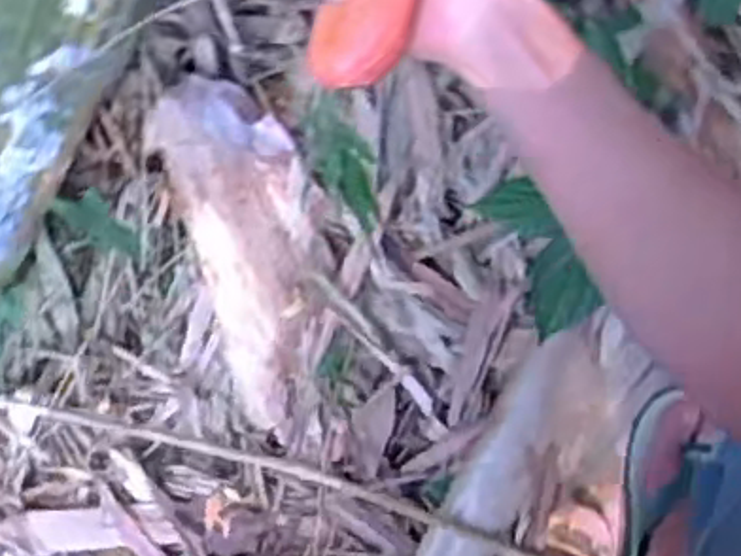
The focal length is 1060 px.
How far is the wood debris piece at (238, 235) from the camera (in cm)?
106.0
